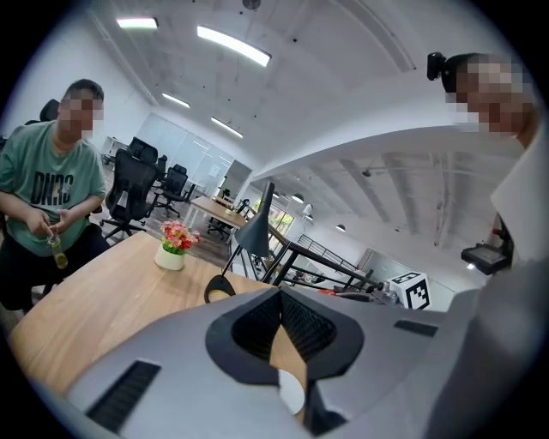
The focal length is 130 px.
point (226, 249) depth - 2.55 meters
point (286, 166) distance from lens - 2.52 meters
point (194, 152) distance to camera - 4.01 meters
